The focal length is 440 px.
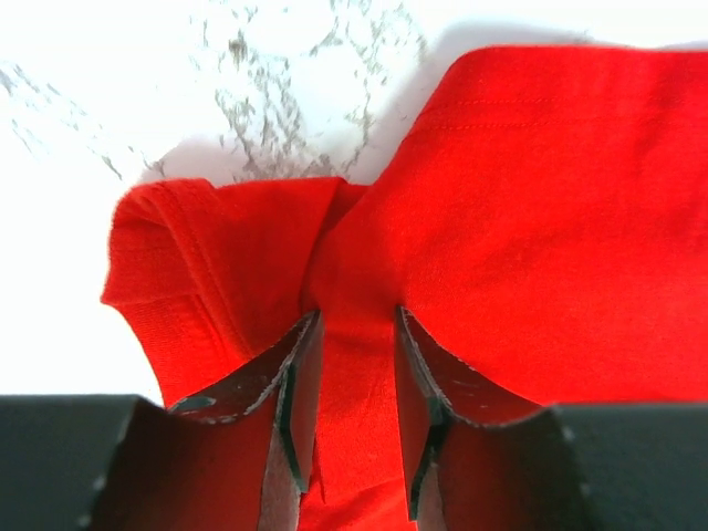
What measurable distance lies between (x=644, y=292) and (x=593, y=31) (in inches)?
3.84

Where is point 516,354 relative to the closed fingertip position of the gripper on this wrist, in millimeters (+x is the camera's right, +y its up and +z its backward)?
(62, -15, -18)

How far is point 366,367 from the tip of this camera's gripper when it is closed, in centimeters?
2.0

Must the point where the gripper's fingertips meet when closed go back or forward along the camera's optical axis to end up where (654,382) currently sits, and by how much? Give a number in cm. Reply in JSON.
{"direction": "forward", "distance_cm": 3.7}

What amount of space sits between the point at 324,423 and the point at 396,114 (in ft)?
0.368

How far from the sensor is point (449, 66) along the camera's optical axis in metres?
0.125

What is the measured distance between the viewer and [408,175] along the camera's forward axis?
0.425 ft

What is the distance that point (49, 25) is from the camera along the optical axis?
0.343ft

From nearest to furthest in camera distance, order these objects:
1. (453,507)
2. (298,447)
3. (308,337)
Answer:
(453,507)
(298,447)
(308,337)

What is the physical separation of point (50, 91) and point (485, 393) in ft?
0.420

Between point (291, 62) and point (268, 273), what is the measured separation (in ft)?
0.199

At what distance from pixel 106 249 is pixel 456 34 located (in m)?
0.122

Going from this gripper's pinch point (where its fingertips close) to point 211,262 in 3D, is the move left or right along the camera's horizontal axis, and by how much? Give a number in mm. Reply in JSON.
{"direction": "left", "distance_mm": 39}

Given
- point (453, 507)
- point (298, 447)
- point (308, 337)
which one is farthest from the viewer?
point (308, 337)

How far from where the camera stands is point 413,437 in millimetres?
102

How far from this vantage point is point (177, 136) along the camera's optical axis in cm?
12.2

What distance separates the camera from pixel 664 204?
6.04 inches

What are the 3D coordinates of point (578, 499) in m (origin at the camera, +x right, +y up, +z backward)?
(0.017, -0.018, -0.033)

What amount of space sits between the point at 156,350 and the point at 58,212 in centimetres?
5.0

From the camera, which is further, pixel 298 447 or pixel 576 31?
pixel 576 31

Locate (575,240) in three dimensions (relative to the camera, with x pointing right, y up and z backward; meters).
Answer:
(0.076, 0.010, -0.153)

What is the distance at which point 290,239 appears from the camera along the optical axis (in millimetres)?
132

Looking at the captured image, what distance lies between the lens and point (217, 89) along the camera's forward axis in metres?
0.118

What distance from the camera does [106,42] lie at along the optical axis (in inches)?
4.26

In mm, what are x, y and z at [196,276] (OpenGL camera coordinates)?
(-45, -2, -120)

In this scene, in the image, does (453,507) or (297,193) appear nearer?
(453,507)

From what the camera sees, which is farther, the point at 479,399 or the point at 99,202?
the point at 99,202
